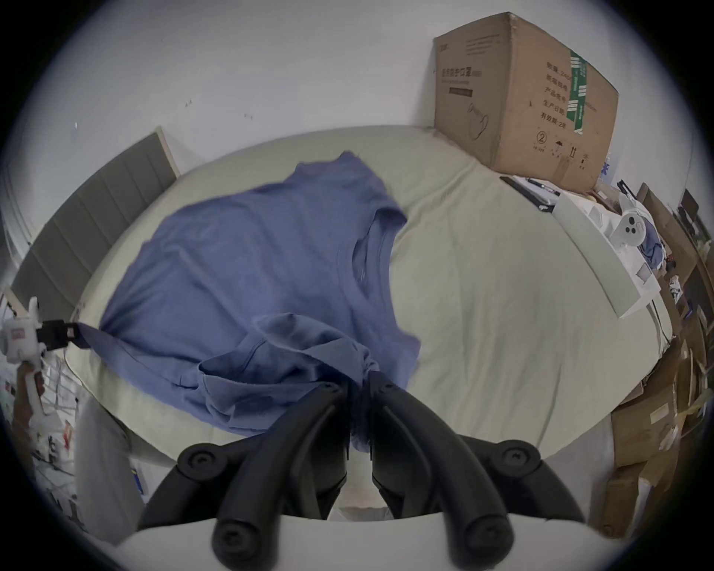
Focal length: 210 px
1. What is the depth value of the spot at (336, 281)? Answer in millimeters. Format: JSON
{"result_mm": 242}
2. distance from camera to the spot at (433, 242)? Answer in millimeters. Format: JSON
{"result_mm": 277}
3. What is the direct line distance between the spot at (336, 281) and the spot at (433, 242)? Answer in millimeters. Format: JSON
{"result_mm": 145}
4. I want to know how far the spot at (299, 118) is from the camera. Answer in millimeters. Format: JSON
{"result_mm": 794}
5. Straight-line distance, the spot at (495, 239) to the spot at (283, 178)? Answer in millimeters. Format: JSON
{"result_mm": 476}
